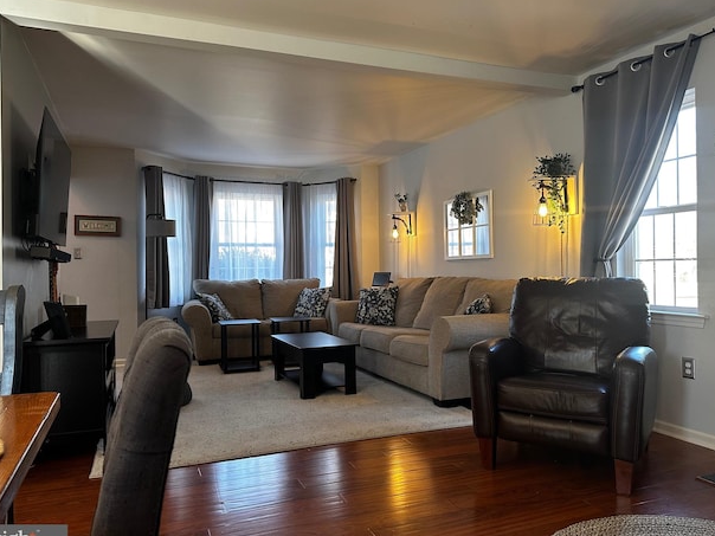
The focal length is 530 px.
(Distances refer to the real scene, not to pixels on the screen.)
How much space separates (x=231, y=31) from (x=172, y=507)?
2.54m

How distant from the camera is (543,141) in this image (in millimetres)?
4301

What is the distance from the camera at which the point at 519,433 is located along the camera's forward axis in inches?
107

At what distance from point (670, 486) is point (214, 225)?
5769mm

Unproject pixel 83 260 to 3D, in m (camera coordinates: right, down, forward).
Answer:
(-2.99, -0.08, 5.80)

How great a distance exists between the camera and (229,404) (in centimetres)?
405

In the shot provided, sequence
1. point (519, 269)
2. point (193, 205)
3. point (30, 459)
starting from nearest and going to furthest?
1. point (30, 459)
2. point (519, 269)
3. point (193, 205)

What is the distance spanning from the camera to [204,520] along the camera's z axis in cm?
222

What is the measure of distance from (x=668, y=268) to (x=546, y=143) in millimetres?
1393

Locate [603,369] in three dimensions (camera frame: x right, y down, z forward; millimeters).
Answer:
(1342, 556, 2922)

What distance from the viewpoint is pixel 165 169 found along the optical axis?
21.3 feet

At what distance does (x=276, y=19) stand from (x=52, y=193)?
68.9 inches

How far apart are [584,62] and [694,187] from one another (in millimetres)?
1148

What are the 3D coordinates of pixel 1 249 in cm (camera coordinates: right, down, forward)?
(-182, -10, 272)

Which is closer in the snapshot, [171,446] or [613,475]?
[171,446]

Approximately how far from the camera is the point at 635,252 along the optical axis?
3656mm

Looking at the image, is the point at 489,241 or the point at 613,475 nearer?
the point at 613,475

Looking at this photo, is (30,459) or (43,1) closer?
(30,459)

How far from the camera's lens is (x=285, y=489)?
2.52 metres

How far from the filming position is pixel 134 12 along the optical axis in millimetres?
2898

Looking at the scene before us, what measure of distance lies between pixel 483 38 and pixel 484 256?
2.20 metres

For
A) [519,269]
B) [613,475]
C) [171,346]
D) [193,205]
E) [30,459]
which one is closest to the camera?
[171,346]

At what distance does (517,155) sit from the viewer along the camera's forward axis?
4.57m
